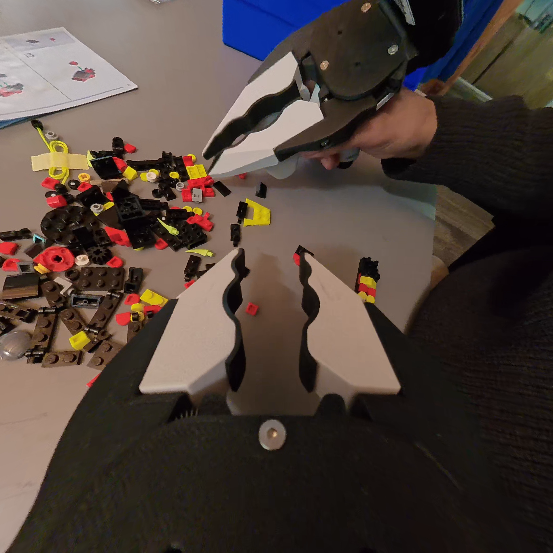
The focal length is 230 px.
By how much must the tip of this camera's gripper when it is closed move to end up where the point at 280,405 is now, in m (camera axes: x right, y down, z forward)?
(0.003, 0.102, 0.005)

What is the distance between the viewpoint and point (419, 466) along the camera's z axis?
0.149ft

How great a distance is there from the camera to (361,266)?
0.225 m

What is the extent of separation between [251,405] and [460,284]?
0.739 ft

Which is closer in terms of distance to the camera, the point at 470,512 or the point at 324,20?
the point at 470,512

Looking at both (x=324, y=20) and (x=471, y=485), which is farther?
(x=324, y=20)

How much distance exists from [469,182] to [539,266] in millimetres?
98

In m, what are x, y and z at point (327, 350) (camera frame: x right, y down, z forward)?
(0.016, 0.023, 0.073)

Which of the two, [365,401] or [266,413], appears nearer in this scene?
[365,401]

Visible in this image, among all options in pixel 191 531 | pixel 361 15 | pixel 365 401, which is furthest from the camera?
pixel 361 15

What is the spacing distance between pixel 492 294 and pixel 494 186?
0.368 ft

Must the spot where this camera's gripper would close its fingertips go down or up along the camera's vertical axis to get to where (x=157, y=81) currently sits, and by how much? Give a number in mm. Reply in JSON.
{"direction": "up", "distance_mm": 202}

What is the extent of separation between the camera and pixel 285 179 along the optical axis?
252 mm

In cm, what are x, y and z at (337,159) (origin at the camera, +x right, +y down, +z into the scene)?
(5.9, -11.2, 22.2)

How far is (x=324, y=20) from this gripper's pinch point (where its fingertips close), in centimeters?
16.8

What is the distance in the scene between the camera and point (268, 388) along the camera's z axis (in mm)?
159

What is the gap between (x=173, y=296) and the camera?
0.546 feet

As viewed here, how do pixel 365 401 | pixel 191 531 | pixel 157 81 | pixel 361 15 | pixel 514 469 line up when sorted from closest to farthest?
pixel 191 531, pixel 365 401, pixel 514 469, pixel 361 15, pixel 157 81

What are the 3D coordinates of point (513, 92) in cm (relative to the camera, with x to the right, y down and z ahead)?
(300.9, -233.6, 294.7)

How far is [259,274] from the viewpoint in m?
0.194

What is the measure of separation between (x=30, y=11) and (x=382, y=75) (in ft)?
1.214

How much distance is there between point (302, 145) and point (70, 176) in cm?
18.0

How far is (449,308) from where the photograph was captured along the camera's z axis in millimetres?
210

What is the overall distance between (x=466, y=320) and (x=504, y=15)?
2615 millimetres

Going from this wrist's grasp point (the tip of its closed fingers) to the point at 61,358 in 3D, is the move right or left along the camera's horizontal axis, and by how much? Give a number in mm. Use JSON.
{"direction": "left", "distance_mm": 122}

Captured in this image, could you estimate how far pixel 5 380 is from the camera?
0.123 meters

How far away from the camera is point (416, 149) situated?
21.2 cm
